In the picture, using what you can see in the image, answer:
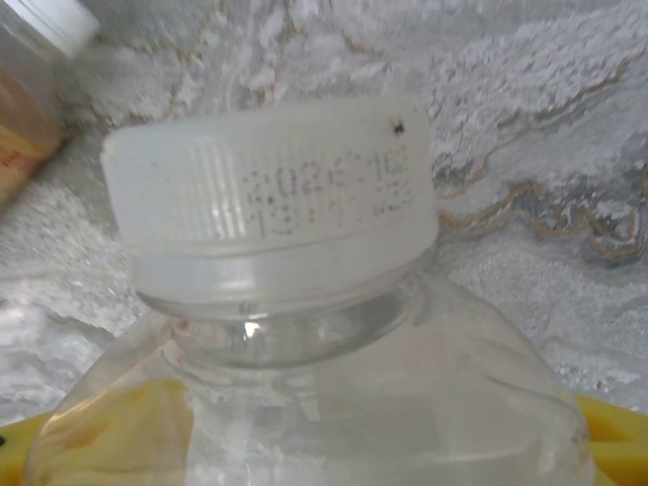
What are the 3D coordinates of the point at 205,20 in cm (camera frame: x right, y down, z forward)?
(-5.1, -9.5, 16.7)

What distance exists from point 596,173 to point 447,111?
5.9 centimetres

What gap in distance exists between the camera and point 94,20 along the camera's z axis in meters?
0.137

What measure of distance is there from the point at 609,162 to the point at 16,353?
242mm

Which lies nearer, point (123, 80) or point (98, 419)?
point (98, 419)

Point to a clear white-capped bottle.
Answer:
[304,405]

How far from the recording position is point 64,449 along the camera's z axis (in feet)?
0.200

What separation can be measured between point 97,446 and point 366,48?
0.156 metres

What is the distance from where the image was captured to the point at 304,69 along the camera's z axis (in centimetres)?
16.0

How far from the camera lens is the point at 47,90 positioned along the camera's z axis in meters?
0.144

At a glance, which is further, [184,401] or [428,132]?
[428,132]

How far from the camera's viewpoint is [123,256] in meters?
0.159

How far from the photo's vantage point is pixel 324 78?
0.521 ft

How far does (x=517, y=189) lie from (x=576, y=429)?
0.102m

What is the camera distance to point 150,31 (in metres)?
0.168

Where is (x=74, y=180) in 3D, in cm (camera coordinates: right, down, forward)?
(-10.5, -2.6, 16.4)

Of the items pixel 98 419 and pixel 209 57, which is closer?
pixel 98 419

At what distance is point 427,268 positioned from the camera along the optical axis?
0.146 m
